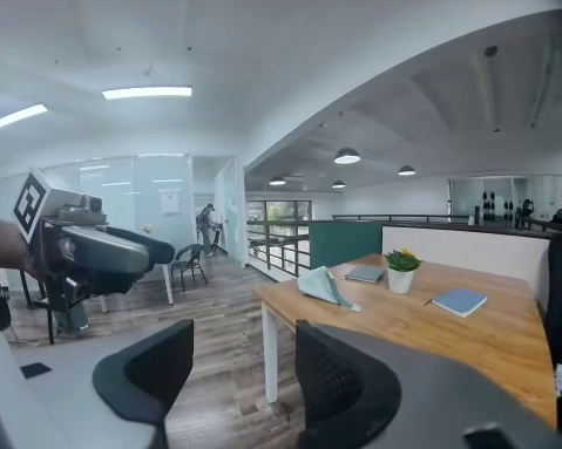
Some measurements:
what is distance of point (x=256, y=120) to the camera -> roughly 303.8 centimetres
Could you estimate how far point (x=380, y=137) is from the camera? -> roughly 450.9 centimetres
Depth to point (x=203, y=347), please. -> roughly 120.6 centimetres
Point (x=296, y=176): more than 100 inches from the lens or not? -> yes
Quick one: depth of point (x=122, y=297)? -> roughly 181.1 centimetres
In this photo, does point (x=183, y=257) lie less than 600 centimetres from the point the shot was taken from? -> yes
